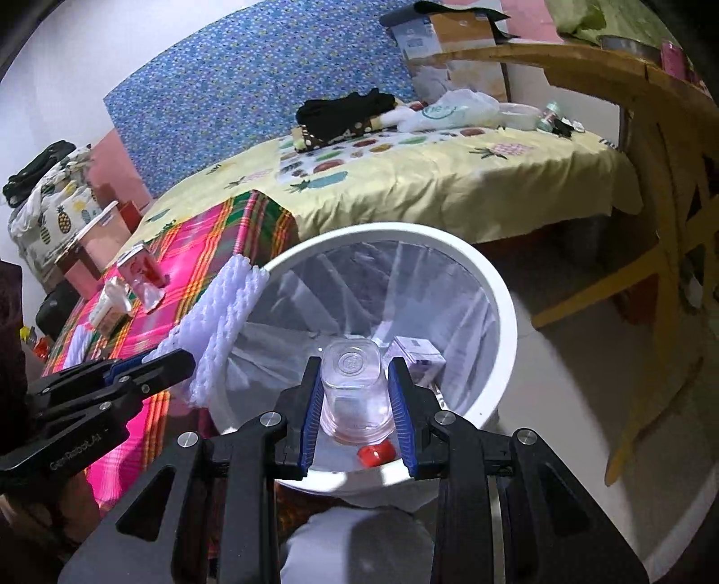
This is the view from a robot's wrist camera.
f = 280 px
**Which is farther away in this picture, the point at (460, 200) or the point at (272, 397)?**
The farther one is the point at (460, 200).

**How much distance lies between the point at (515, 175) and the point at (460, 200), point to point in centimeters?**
Around 15.6cm.

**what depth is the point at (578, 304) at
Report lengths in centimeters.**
That's 46.1cm.

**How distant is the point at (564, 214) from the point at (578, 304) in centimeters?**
Best guess: 24.4cm.

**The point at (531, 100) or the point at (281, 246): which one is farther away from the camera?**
The point at (531, 100) is farther.

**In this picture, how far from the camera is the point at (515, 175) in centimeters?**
About 49.9cm from the camera.

